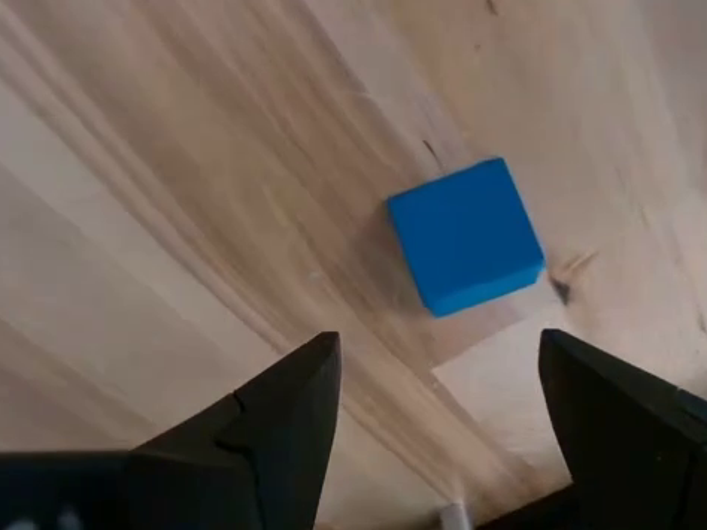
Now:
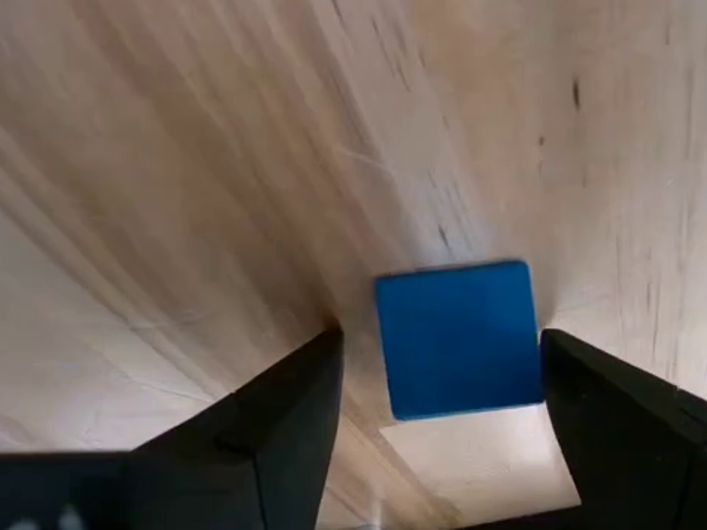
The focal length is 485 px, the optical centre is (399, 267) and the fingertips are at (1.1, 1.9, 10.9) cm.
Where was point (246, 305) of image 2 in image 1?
[292, 246]
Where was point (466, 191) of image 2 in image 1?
[435, 104]
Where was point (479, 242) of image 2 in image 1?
[458, 148]
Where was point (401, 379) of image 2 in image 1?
[430, 283]
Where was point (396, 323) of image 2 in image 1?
[413, 237]
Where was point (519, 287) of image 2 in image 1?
[503, 182]
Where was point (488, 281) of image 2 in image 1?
[475, 181]
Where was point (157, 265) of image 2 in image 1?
[221, 220]
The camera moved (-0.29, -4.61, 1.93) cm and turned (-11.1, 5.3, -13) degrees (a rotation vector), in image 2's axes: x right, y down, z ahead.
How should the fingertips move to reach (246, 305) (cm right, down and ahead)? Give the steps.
In image 1: (292, 246)
Lens distortion: small
With the camera's turn undone = (292, 246) rotated by (11.1, -5.3, 13) degrees = (259, 118)
Disparity in y = 118 - 305 = -187 px
Pixels from centre = 118 - 267 = -149 px
Depth = (focal length * move down - pixels from centre * move ahead) / disparity = (485 * (-4.61) - (-149) * 1.93) / (-187) = (-2235.85 - (-287.57)) / (-187) = -1948.28 / (-187) = 10.4 cm
Right of the camera = (x - centre x) * depth / focal length = (246 - 399) * 10.4 / 485 = -3.3 cm
Down from the camera = (y - centre y) * depth / focal length = (305 - 267) * 10.4 / 485 = 0.8 cm
Offset = (right, down, depth) - fingertips = (-3.3, 0.8, 10.4) - (1.1, 1.9, 10.9) = (-4.4, -1.1, -0.5) cm
Between the fingers? maybe
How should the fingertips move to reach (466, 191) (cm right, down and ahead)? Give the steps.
In image 1: (435, 104)
Lens distortion: small
With the camera's turn undone = (435, 104) rotated by (11.1, -5.3, 13) degrees = (441, 2)
Disparity in y = 2 - 191 = -189 px
Pixels from centre = 2 - 267 = -265 px
Depth = (focal length * move down - pixels from centre * move ahead) / disparity = (485 * (-4.61) - (-265) * 1.93) / (-189) = (-2235.85 - (-511.45)) / (-189) = -1724.4 / (-189) = 9.1 cm
Right of the camera = (x - centre x) * depth / focal length = (466 - 399) * 9.1 / 485 = 1.3 cm
Down from the camera = (y - centre y) * depth / focal length = (191 - 267) * 9.1 / 485 = -1.4 cm
Offset = (right, down, depth) - fingertips = (1.3, -1.4, 9.1) - (1.1, 1.9, 10.9) = (0.2, -3.3, -1.8) cm
Between the fingers? no
